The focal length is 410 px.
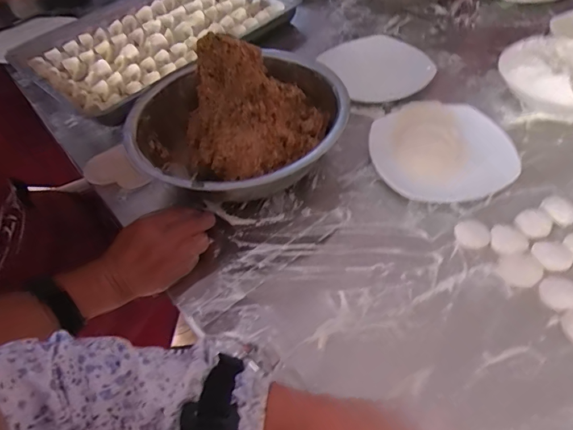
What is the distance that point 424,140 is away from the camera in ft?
1.84

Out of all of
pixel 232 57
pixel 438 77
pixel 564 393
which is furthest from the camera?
pixel 438 77

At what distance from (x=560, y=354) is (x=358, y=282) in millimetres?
199

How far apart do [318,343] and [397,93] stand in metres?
0.44

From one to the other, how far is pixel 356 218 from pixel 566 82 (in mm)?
334

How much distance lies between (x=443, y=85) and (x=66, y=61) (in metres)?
0.69

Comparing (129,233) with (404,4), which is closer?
(129,233)

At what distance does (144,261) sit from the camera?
1.552ft

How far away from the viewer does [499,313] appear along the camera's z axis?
0.41 meters

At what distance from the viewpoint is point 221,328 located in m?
0.44

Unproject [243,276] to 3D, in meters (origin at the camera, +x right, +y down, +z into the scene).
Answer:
(-0.049, 0.070, 0.476)

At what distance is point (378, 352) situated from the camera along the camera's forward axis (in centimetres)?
40.0

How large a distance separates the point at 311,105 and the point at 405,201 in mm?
195

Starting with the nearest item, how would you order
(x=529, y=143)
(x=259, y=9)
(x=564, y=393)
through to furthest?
1. (x=564, y=393)
2. (x=529, y=143)
3. (x=259, y=9)

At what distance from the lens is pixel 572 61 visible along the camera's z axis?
0.60 metres

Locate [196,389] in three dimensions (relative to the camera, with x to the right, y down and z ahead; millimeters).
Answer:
(-56, 109, 262)

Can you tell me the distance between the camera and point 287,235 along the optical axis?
0.51 meters

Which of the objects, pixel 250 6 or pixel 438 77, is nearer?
pixel 438 77

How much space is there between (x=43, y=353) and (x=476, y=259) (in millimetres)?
410

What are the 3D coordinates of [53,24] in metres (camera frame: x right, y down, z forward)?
(-0.452, -0.368, 0.820)

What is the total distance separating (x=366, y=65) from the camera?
2.217ft

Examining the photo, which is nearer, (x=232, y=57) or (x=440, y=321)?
(x=440, y=321)

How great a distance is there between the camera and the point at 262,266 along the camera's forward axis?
19.01 inches
